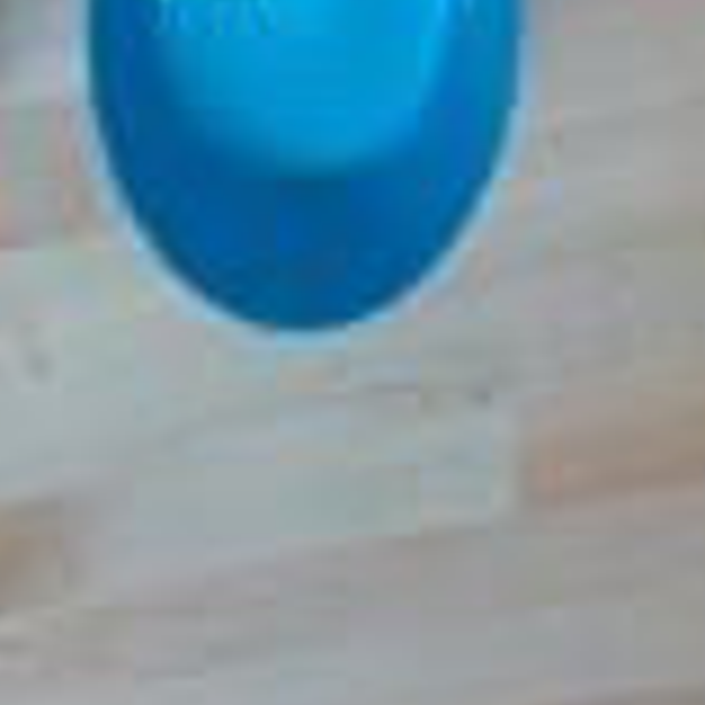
Q1. I'm wondering how far pixel <13, 664> is from pixel <298, 111>. Measure in millimeters.
A1. About 203 mm.

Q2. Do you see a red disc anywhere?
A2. no

Q3. Where in the image do you see the blue bowl, and how far from the camera (in millimeters)?
A3. <298, 31>, 332 mm

